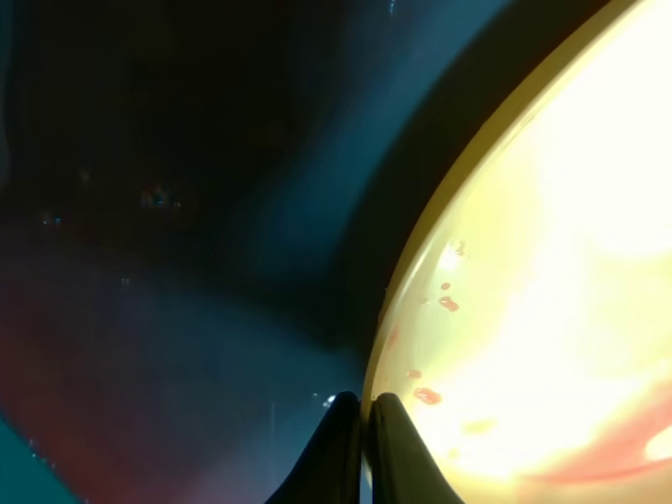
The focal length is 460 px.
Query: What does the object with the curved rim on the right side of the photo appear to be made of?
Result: It appears to be made of a smooth, glossy material such as ceramic or plastic.
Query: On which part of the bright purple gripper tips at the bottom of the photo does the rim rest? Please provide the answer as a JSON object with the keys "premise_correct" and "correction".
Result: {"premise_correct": false, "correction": "The gripper tips at the bottom of the photo are black or very dark, not bright purple; the rim passes between them."}
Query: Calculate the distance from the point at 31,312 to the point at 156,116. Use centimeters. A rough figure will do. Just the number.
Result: 5
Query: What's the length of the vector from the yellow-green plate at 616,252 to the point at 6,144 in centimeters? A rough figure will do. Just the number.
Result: 11
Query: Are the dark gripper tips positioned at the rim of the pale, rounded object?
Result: Yes, the dark gripper tips are at the rim of the pale, rounded object.
